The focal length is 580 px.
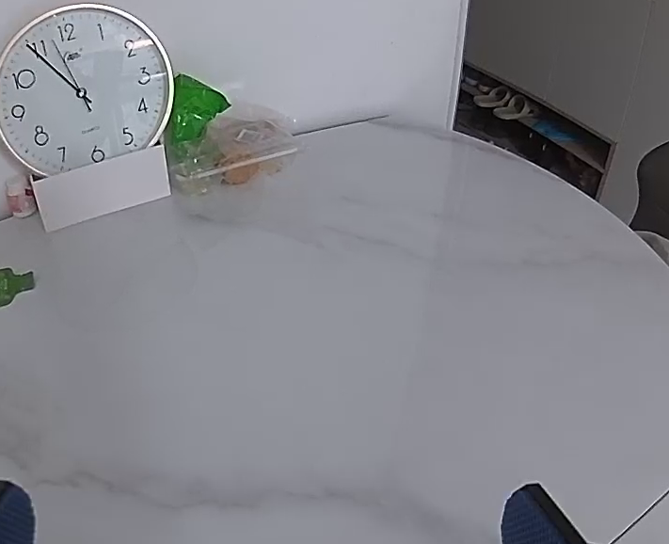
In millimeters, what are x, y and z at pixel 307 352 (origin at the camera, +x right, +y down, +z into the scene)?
(-28, 83, 596)

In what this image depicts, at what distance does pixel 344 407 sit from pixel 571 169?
2.192 m

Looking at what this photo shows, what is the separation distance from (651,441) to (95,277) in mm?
668

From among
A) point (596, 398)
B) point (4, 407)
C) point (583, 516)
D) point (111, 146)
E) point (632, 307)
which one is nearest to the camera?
point (583, 516)

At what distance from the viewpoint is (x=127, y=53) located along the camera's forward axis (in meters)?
0.721

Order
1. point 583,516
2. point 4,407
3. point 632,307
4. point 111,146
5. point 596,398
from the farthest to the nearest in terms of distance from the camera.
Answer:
point 111,146 → point 632,307 → point 596,398 → point 4,407 → point 583,516

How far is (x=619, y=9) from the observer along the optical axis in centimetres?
184.7

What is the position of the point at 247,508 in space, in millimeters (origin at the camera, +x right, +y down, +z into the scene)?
(-70, 198, 453)

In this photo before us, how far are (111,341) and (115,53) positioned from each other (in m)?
0.401

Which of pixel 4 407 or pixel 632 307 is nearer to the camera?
pixel 4 407

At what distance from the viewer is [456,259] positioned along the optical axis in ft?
2.409

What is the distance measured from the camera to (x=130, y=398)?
53.3 centimetres

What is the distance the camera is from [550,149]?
2447 mm

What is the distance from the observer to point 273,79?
0.911 metres

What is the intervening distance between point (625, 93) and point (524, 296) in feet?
5.680

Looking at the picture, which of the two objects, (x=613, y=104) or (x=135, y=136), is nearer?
(x=135, y=136)

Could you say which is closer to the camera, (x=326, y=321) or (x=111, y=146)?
(x=326, y=321)

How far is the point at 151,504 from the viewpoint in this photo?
447 millimetres

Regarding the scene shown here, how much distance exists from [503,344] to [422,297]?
0.112 meters

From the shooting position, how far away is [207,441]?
503mm

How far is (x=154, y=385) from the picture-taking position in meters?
0.549

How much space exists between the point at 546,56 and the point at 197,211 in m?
2.018

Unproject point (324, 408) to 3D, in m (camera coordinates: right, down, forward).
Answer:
(-0.009, 0.129, 0.543)
